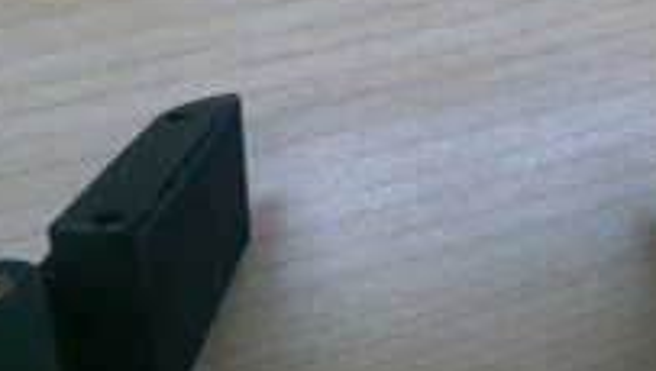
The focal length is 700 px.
more remote of the spot at column 547, row 17 and the spot at column 108, row 346:
the spot at column 547, row 17
true distance the spot at column 134, row 124 to the spot at column 247, row 259:
3.2 cm
the spot at column 625, row 79 camera distance:
11.8 cm
distance the spot at column 547, row 17 to the spot at column 108, row 346:
9.3 cm
the spot at column 647, row 114 depth from viewpoint:
11.5 cm
viewer distance to the spot at column 134, row 124:
12.3 cm
the spot at column 363, row 111 observed depth:
12.0 cm
